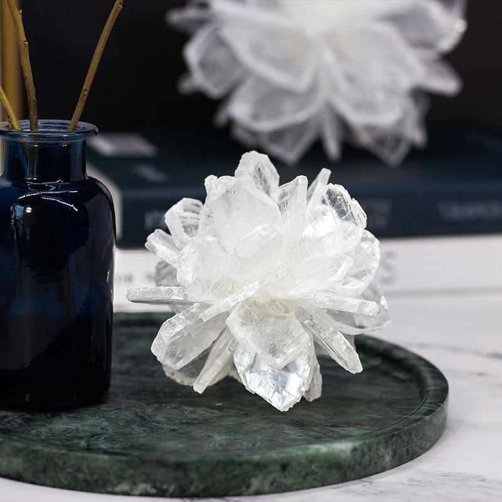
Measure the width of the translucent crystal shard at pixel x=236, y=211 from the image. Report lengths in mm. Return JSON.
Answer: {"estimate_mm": 34}
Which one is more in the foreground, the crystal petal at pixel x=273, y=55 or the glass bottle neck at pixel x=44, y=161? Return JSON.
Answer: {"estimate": "glass bottle neck"}
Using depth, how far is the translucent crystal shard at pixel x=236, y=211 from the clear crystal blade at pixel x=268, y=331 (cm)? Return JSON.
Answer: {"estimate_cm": 5.4}
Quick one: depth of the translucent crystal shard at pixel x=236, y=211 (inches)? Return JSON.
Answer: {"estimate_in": 24.8}
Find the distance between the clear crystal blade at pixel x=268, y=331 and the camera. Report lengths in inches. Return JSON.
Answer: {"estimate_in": 24.5}
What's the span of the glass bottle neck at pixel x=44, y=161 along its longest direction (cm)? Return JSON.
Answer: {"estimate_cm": 3.6}
